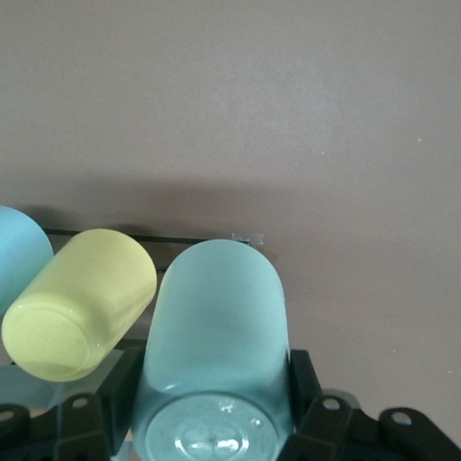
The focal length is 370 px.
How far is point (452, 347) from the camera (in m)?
0.389
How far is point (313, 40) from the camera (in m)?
0.317
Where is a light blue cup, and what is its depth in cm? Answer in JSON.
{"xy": [212, 398], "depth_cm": 11.6}
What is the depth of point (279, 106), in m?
0.328
